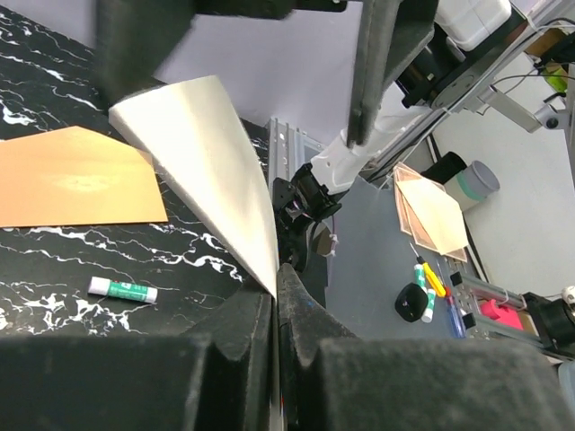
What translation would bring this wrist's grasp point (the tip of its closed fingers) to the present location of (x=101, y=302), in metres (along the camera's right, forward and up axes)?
(-0.225, 0.324, -0.088)

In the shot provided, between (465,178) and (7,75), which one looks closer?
(7,75)

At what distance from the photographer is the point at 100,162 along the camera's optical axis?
1.923 feet

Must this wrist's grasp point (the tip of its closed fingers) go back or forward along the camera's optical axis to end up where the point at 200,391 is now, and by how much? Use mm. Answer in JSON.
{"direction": "back", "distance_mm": 113}

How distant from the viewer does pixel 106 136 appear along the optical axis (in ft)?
2.039

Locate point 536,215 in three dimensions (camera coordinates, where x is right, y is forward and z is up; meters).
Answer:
(1.475, 2.305, -0.003)

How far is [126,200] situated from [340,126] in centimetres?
54.2

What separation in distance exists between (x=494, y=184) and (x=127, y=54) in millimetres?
2798

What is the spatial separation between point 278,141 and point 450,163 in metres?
2.274

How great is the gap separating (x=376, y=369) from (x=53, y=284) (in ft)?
1.695

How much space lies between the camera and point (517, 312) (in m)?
1.000

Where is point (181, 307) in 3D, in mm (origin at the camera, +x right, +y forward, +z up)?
(-145, 526, -126)

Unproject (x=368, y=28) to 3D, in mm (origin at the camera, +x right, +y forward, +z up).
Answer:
(19, 89, 43)

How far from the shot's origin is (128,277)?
1.676 ft

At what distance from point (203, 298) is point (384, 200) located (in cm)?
57.7

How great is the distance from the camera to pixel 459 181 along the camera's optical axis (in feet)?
8.500

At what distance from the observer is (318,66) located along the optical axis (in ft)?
2.623

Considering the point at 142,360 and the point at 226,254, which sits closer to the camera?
the point at 142,360

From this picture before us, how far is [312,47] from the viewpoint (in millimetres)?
765

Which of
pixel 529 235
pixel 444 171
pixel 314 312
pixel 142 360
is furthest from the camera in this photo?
pixel 444 171

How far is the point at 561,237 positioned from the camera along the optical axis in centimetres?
213.7

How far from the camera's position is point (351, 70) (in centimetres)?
81.1

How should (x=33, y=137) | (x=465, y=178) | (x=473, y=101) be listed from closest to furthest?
(x=33, y=137) < (x=473, y=101) < (x=465, y=178)

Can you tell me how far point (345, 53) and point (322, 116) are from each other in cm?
15.8

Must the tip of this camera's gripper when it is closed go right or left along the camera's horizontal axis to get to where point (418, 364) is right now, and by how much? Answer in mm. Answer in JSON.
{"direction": "right", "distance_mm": 16}

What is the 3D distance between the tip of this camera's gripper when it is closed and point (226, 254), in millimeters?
481

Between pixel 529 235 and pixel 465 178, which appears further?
pixel 465 178
